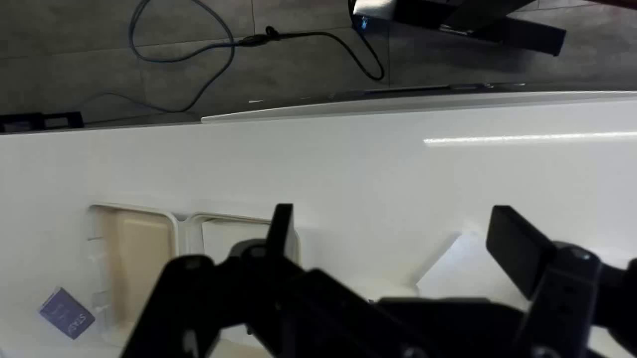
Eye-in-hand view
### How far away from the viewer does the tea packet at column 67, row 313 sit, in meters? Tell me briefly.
The tea packet at column 67, row 313 is at a depth of 0.593m.

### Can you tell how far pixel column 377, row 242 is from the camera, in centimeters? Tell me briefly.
The camera sees pixel column 377, row 242 at a depth of 48.5cm.

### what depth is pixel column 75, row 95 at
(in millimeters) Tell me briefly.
The distance from the camera to pixel column 75, row 95 is 1343mm.

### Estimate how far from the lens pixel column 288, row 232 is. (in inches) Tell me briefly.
Looking through the camera, pixel column 288, row 232 is about 5.3in away.

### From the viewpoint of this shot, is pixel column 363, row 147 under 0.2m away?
no

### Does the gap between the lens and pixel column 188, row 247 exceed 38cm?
yes

